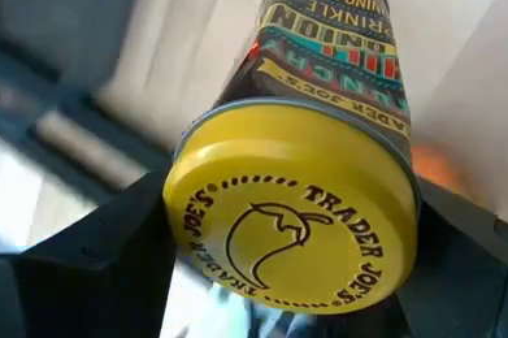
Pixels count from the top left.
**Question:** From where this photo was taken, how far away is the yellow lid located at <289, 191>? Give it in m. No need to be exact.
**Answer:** about 0.07 m

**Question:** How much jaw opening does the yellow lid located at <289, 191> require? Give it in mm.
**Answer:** about 43 mm

